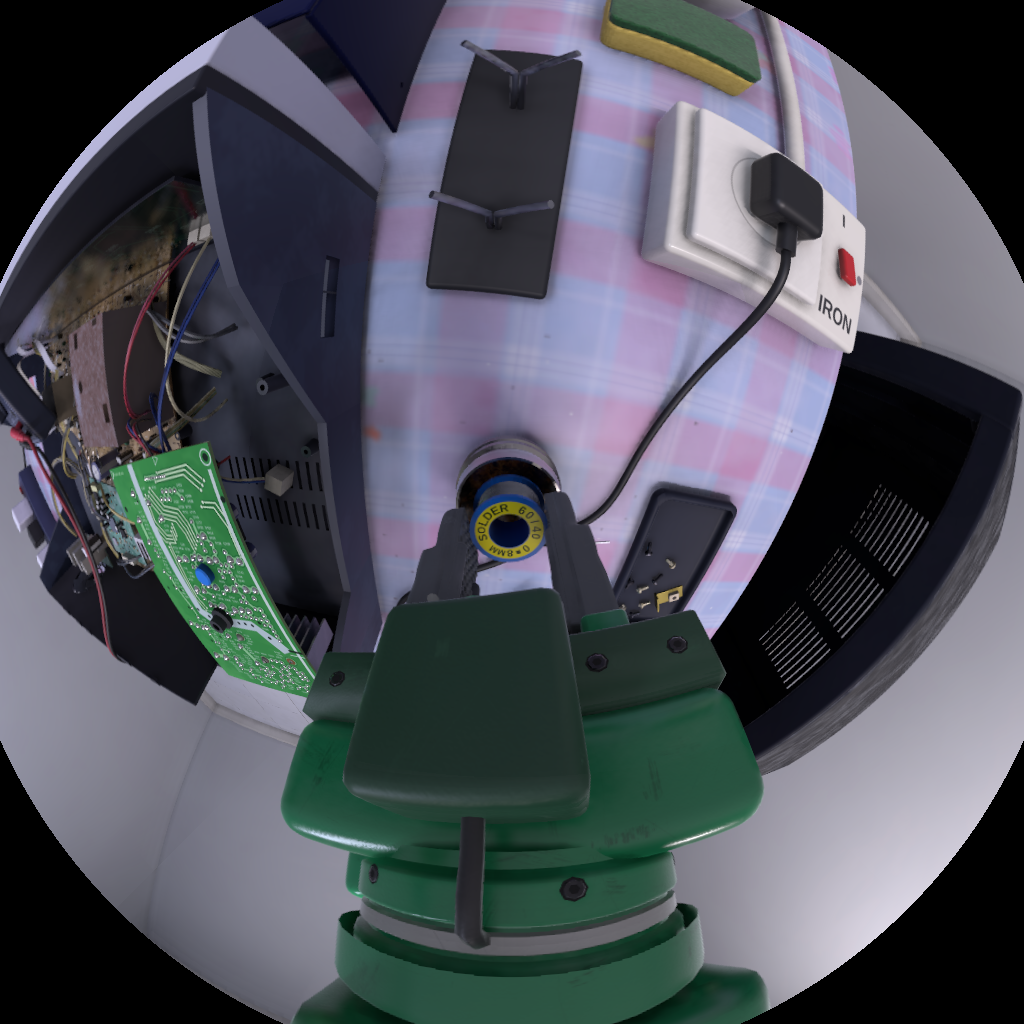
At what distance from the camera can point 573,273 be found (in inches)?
5.49

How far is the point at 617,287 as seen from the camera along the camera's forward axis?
0.467 ft

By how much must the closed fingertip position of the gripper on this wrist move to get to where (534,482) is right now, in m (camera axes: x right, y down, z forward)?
(0.013, -0.022, 0.018)

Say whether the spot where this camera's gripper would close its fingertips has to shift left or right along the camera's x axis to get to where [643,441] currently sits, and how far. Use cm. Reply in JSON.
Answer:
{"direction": "right", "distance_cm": 7.7}

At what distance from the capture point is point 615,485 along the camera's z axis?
0.202 meters

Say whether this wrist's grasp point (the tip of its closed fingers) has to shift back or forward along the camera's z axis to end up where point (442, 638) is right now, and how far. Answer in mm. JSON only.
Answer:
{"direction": "back", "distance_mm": 109}

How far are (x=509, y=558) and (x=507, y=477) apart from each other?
3.9 cm

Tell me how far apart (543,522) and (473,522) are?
31mm

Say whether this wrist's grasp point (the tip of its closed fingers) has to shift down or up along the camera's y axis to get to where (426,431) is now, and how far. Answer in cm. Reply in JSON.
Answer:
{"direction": "up", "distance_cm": 5.2}

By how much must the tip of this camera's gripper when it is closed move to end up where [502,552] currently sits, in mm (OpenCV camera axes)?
(-3, 13, 0)

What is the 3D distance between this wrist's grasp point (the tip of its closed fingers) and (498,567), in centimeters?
8.2

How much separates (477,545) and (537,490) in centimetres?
3.9

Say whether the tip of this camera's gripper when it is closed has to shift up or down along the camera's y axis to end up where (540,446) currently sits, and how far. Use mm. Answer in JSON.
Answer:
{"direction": "up", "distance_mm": 43}

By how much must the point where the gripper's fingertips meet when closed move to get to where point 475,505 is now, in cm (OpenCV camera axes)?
(-1.7, -1.0, 1.0)

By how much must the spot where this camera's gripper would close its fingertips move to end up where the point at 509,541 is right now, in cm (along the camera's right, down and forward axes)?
(0.0, 0.8, 0.3)

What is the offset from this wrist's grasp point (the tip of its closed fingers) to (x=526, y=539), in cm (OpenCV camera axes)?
(0.8, 0.6, -0.4)

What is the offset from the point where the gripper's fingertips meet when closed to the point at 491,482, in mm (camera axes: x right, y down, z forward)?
(-9, -20, 3)

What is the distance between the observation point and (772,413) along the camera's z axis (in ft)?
0.572

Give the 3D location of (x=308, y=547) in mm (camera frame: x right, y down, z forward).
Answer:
(-147, 26, 212)

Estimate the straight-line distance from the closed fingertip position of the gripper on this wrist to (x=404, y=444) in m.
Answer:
0.081
